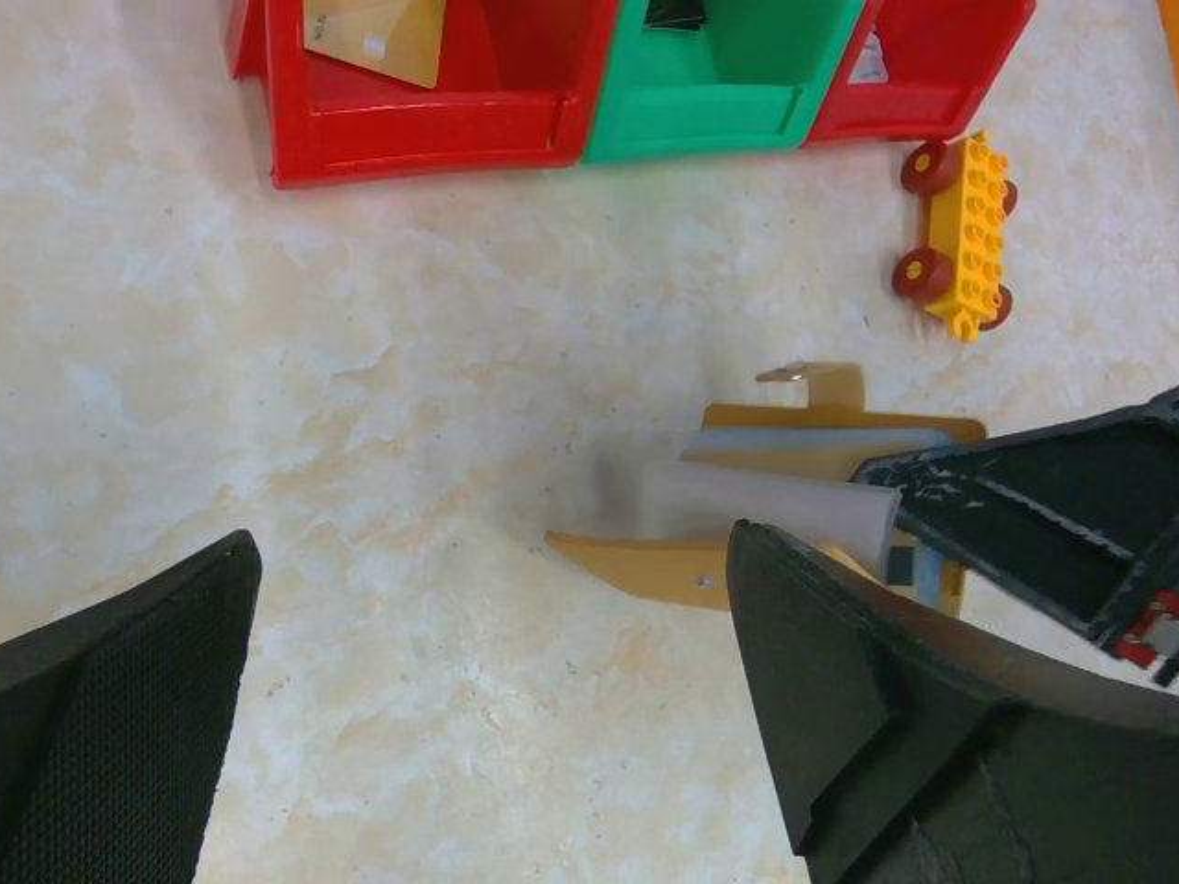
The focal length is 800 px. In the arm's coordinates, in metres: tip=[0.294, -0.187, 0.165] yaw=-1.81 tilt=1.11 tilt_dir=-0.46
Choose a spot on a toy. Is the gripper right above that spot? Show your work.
Toy: pixel (958, 232)
Where the gripper would land: (329, 569)
Gap right in the image ≈ 0.311 m
Gap up in the image ≈ 0.178 m
Image right, in the arm's axes = (cos(yaw), sin(yaw)) = (cos(-1.81), sin(-1.81)) = (-0.237, -0.972)
Image up, in the arm's axes = (-sin(yaw), cos(yaw)) = (0.972, -0.237)
Move = gap right × image right + gap up × image up = 0.311 × (-0.237, -0.972) + 0.178 × (0.972, -0.237) = (0.099, -0.344) m
New position = tip + move = (0.294, -0.187) + (0.099, -0.344) = (0.393, -0.531) m
Distance to move = √(0.099² + (-0.344)²) = 0.358 m
Lined up (within 0.02 m)? 0.358 ≥ 0.02, so no
